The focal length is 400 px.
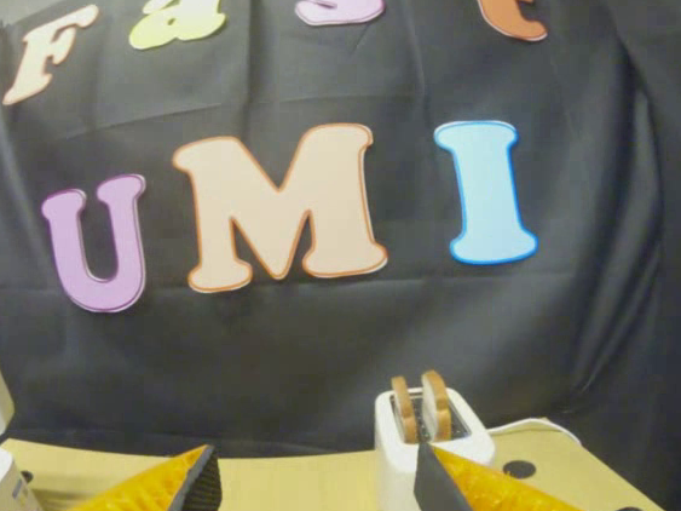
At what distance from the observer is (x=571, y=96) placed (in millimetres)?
719

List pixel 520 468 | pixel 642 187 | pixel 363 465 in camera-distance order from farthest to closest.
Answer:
pixel 642 187
pixel 363 465
pixel 520 468

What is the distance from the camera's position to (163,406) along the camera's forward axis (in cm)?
70.3

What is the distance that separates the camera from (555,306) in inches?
26.27

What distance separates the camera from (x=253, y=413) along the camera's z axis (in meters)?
0.711

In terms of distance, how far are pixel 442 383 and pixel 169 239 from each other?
560mm

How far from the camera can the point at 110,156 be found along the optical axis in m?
0.679

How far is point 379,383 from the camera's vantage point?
0.703 m

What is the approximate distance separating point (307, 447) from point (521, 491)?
72.5 centimetres

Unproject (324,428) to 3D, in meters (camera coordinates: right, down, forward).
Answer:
(-0.028, 0.391, 0.711)

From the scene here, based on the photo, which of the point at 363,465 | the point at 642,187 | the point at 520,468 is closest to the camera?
the point at 520,468

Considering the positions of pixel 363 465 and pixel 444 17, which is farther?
pixel 444 17

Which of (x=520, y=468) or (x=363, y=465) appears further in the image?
(x=363, y=465)

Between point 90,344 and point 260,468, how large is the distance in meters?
0.463

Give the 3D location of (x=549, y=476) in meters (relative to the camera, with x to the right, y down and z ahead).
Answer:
(0.340, 0.378, 0.453)

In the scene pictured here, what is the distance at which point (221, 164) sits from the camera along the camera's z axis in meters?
0.699

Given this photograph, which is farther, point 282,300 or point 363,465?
point 282,300

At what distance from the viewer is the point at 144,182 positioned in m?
0.689

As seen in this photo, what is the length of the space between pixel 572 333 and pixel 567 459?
288mm

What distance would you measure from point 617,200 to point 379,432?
71.1cm

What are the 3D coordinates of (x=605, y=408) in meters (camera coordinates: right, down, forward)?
(0.587, 0.352, 0.640)

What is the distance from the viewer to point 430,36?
2.411ft

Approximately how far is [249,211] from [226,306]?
207 mm
